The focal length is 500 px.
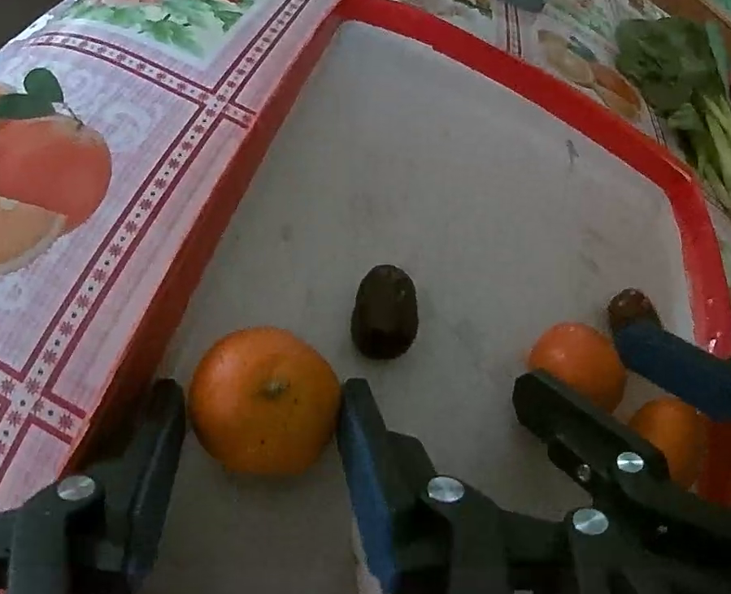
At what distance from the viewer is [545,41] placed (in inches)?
11.42

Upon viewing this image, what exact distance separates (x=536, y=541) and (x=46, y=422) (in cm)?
11.4

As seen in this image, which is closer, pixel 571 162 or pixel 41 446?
pixel 41 446

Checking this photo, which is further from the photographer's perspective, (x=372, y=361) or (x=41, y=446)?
(x=372, y=361)

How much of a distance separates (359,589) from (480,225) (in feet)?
0.424

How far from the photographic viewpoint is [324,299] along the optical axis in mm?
148

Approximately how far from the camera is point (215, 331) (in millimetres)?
132

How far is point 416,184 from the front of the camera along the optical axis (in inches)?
7.14

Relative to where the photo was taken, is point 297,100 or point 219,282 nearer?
point 219,282

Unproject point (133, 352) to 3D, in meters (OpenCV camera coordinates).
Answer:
(-0.049, 0.012, 0.098)

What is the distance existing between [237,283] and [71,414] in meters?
0.060

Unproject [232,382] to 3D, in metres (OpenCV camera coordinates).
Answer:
(-0.027, 0.018, 0.100)

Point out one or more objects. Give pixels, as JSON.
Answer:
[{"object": "tray", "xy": [706, 225]}]

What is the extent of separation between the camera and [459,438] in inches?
5.62

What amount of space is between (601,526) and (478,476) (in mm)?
68

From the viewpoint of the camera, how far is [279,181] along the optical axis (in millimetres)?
161

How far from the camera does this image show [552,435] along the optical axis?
0.405 feet

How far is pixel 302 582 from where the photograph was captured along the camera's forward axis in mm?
111
